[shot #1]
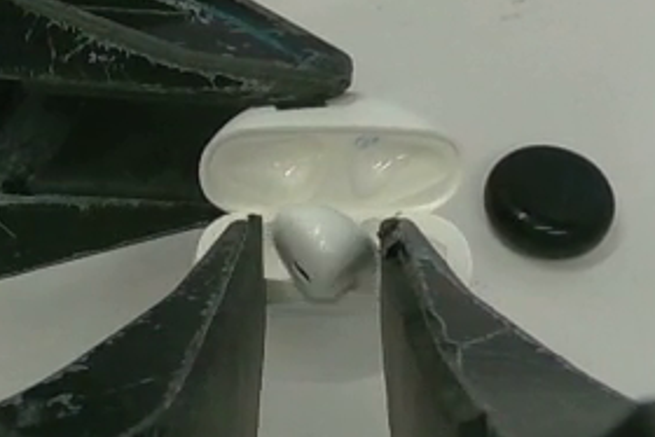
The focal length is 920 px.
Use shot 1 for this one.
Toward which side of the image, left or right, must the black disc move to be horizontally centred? left
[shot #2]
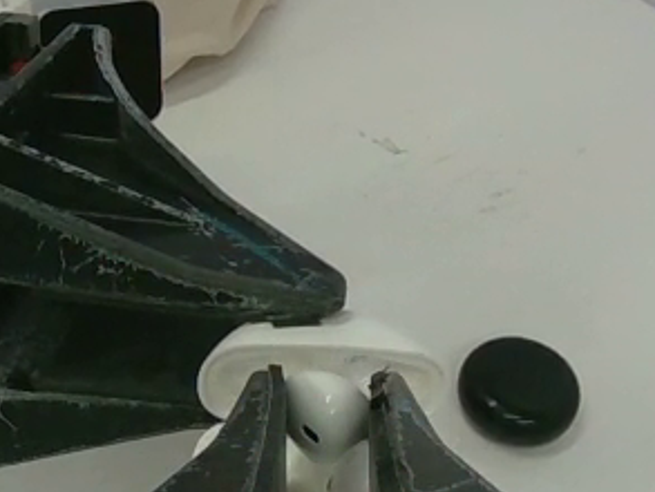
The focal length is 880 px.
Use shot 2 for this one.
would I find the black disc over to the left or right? right
